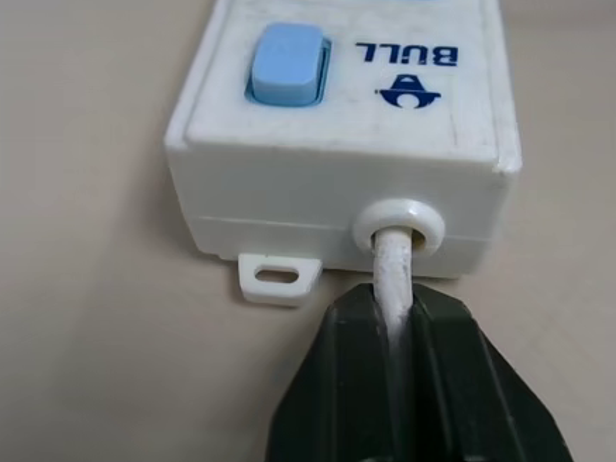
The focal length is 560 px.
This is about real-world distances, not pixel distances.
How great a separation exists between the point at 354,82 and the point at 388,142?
16 mm

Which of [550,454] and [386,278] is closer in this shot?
[550,454]

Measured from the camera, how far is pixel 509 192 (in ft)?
0.305

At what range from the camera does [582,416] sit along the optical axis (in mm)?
95

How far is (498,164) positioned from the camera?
0.089m

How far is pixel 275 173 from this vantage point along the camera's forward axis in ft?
0.312

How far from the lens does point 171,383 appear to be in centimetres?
10.1

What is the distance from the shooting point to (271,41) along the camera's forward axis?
10.2cm

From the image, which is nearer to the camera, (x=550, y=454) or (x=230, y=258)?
(x=550, y=454)

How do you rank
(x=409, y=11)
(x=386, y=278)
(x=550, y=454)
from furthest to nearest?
(x=409, y=11) → (x=386, y=278) → (x=550, y=454)

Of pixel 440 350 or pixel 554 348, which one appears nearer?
pixel 440 350

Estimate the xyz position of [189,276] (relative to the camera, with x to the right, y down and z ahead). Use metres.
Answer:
(-0.024, 0.010, 0.115)

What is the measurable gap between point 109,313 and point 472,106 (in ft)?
0.258

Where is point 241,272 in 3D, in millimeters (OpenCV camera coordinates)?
(-13, 8, 108)

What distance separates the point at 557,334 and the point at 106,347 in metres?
0.087

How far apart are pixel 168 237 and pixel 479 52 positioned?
73 millimetres

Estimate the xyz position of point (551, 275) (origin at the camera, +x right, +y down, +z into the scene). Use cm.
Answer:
(5.0, 0.9, 11.2)

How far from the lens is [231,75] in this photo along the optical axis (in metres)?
0.103

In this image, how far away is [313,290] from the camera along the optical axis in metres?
0.109

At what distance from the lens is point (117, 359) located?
0.104m

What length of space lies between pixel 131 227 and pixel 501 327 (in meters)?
0.080

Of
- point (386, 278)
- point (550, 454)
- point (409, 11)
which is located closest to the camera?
point (550, 454)
